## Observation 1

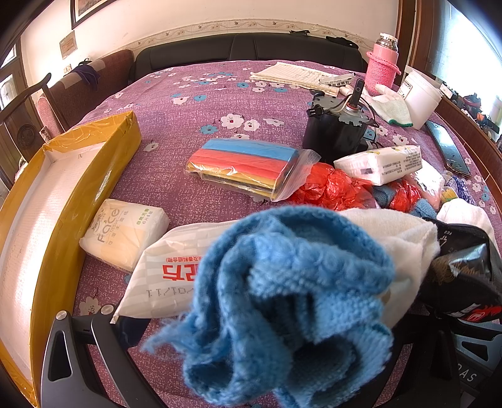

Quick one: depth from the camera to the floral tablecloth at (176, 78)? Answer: It's roughly 39.4 centimetres from the lens.
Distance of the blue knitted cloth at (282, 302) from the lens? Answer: Looks like 5.1 centimetres.
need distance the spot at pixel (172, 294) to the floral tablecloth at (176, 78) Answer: Just about 52.6 centimetres.
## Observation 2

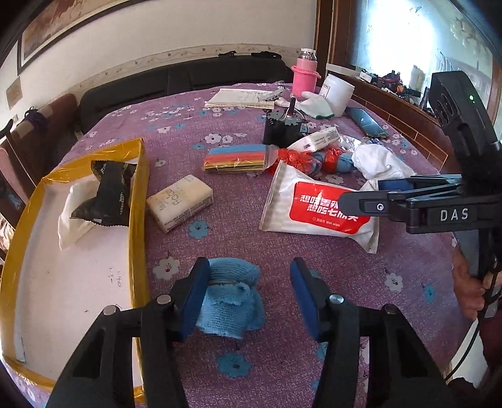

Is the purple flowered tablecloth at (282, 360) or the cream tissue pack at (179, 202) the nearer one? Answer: The purple flowered tablecloth is nearer the lens.
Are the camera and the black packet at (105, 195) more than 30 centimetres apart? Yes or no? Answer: no
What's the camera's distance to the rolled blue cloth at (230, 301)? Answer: Estimated at 10.4 centimetres.
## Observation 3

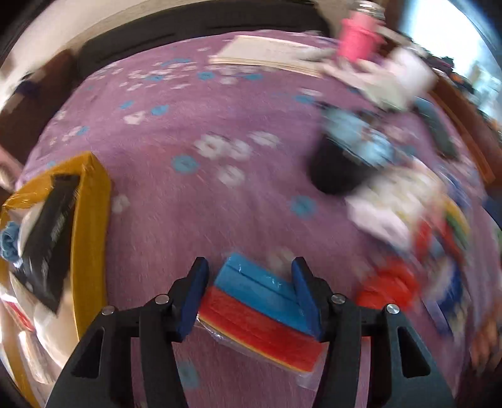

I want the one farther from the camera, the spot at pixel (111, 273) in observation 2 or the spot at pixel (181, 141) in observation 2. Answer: Farther: the spot at pixel (181, 141) in observation 2
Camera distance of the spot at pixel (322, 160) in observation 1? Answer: It's about 17.3 centimetres away.
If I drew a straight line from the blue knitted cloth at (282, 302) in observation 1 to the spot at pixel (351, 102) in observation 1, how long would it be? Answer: That's roughly 17.7 centimetres.
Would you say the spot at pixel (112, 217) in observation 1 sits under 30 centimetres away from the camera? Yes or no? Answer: yes
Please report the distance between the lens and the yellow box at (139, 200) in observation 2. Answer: The depth is 17.4 centimetres.
